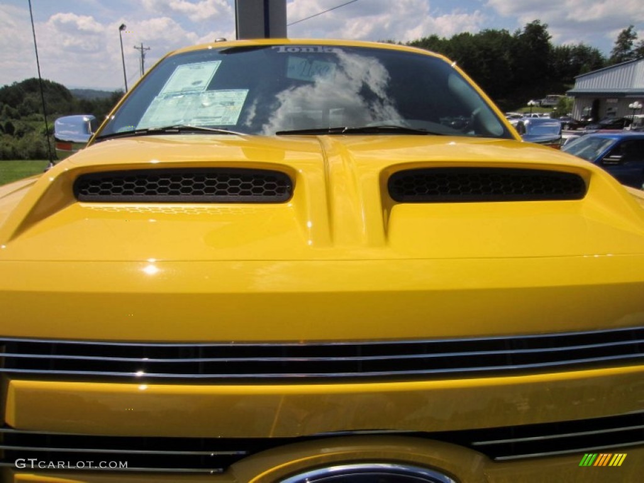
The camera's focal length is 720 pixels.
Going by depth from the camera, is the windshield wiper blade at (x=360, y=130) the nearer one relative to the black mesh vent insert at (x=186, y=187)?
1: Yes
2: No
2
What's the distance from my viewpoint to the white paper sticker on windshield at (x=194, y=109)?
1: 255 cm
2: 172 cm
1
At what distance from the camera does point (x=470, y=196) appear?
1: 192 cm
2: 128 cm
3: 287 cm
1
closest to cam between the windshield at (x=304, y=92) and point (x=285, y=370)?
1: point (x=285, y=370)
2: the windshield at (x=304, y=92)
1
